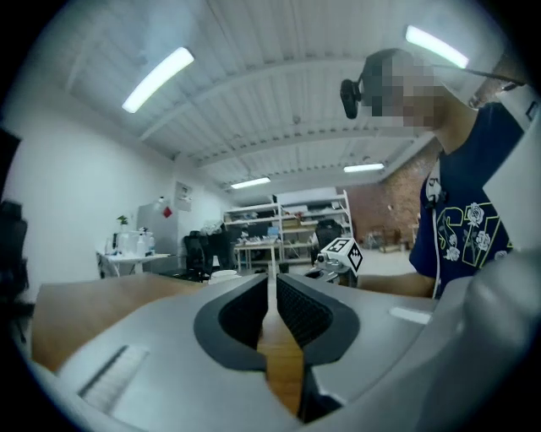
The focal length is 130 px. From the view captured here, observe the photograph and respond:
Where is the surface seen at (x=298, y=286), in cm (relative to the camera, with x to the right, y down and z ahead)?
(1.8, 5.2, 8.3)

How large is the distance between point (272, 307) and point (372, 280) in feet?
0.960

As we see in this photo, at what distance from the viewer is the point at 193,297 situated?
6.4 cm

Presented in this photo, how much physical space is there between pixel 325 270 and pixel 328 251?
0.057 metres

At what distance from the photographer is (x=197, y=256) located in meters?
2.473

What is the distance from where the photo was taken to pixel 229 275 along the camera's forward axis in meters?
0.343

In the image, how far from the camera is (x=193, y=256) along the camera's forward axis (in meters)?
2.475

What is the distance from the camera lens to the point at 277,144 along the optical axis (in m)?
2.708

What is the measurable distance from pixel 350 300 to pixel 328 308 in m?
0.015

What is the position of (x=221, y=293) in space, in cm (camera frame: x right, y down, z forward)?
(-3.5, 5.4, 7.5)

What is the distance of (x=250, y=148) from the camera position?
285.1cm

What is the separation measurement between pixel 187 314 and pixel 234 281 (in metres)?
0.047

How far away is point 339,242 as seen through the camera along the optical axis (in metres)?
0.318

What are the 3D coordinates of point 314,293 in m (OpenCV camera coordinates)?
(0.026, 0.050, 0.071)

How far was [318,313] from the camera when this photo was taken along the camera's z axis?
0.062m

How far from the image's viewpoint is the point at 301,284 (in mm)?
85
